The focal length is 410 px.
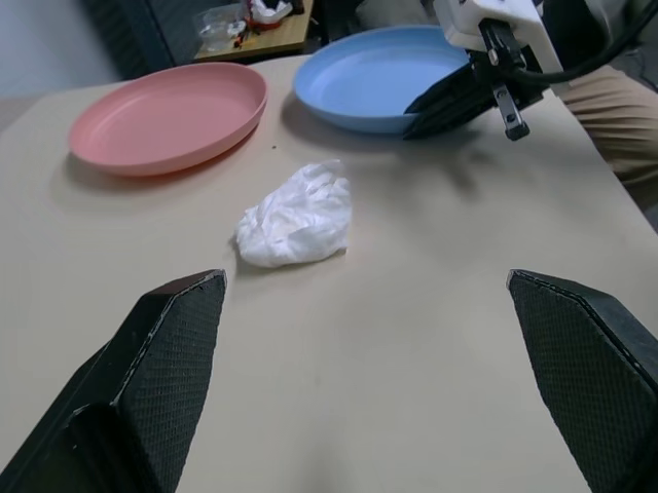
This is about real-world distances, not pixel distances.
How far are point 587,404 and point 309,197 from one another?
23.2 cm

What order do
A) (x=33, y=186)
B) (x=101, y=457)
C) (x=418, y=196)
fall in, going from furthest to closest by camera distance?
1. (x=33, y=186)
2. (x=418, y=196)
3. (x=101, y=457)

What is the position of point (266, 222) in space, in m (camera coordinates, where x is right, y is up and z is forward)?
(-0.041, 0.017, 0.271)

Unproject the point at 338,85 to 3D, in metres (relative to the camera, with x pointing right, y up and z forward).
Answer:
(0.010, 0.168, 0.422)

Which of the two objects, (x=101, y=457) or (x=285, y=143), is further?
(x=285, y=143)

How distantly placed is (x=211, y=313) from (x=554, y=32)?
271 millimetres

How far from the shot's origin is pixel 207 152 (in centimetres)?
34.8

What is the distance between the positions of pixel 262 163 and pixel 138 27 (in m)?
0.786

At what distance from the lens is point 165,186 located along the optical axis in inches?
13.74

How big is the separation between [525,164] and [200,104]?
32.9 cm

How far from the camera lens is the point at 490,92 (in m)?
0.279

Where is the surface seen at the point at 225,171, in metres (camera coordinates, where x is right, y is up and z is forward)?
(-0.089, 0.066, 0.351)

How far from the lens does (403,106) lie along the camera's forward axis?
1.223ft

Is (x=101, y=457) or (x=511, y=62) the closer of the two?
(x=101, y=457)

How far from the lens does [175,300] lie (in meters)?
0.074

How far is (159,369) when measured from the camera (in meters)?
0.067

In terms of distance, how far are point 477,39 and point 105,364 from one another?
258 millimetres

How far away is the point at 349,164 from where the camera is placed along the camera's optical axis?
12.92 inches

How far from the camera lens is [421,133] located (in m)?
0.329

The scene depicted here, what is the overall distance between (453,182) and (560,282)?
0.221m

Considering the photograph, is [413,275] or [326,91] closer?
[413,275]

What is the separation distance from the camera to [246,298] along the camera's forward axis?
0.250m

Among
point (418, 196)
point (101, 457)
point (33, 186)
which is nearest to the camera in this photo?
point (101, 457)
